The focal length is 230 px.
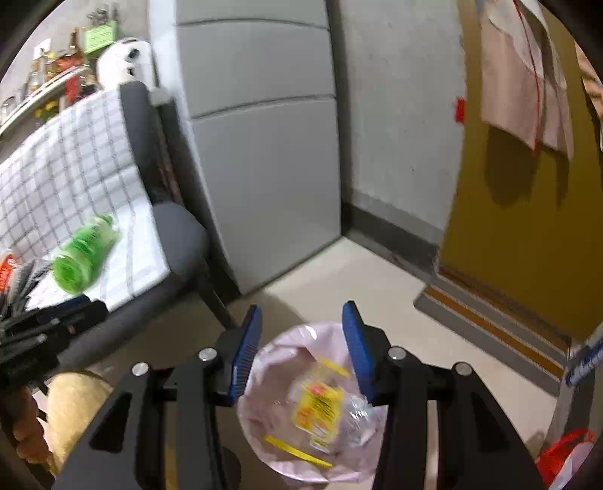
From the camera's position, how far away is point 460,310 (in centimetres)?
64.4

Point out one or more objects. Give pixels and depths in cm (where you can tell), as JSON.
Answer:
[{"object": "pink-lined trash bin", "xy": [264, 362], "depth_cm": 33.9}, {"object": "yellow snack wrapper", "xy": [319, 407]}, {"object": "red bag", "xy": [562, 456]}]

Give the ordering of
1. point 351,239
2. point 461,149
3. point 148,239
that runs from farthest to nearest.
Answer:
point 351,239 → point 461,149 → point 148,239

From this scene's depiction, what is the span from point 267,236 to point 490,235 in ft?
2.339

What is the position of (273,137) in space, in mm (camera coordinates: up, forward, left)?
(326, 590, 78)

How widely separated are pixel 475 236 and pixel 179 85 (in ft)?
2.991

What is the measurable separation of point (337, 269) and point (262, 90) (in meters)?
0.674

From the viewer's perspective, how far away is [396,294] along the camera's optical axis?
771 mm

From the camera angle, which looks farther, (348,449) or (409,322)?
(409,322)

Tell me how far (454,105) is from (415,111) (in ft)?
0.447

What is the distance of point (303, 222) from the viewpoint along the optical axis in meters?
0.824

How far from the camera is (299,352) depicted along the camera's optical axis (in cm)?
37.3

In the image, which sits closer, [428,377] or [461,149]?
[428,377]

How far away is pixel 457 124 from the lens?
1.583ft

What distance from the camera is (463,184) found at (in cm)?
52.8

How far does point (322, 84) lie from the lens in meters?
0.597

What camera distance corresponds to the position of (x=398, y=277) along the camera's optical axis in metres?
0.837

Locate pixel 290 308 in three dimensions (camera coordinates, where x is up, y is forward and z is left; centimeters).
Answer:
(-18.0, 75.9, 3.6)
